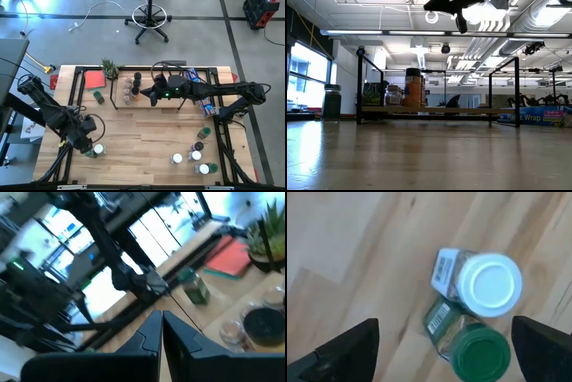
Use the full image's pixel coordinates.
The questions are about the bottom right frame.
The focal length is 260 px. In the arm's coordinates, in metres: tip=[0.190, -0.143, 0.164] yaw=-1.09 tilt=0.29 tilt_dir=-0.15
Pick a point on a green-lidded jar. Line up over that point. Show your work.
Green-lidded jar: pixel (477, 356)
Where the gripper would land: (400, 280)
Error right in the picture ≈ 0.044 m
Error up in the picture ≈ -0.045 m
Picture right, in the arm's axes = (cos(yaw), sin(yaw)) = (cos(-1.09), sin(-1.09)) = (0.462, -0.887)
Picture up, in the arm's axes = (-sin(yaw), cos(yaw)) = (0.887, 0.462)
Move = error right × picture right + error up × picture up = 0.044 × (0.462, -0.887) + (-0.045) × (0.887, 0.462) = (-0.020, -0.060) m
New position = tip + move = (0.190, -0.143) + (-0.020, -0.060) = (0.170, -0.203) m
Distance to move = √((-0.020)² + (-0.060)²) = 0.063 m
Lined up before moving (within 0.02 m)? 0.063 ≥ 0.02, so no
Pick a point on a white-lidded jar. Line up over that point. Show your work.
White-lidded jar: pixel (487, 285)
Where the gripper would land: (400, 280)
Error right in the picture ≈ 0.050 m
Error up in the picture ≈ 0.008 m
Picture right, in the arm's axes = (cos(yaw), sin(yaw)) = (cos(-1.09), sin(-1.09)) = (0.462, -0.887)
Picture up, in the arm's axes = (-sin(yaw), cos(yaw)) = (0.887, 0.462)
Move = error right × picture right + error up × picture up = 0.050 × (0.462, -0.887) + 0.008 × (0.887, 0.462) = (0.030, -0.041) m
New position = tip + move = (0.190, -0.143) + (0.030, -0.041) = (0.220, -0.184) m
Distance to move = √(0.030² + (-0.041)²) = 0.051 m
Lined up before moving (within 0.02 m)? 0.051 ≥ 0.02, so no
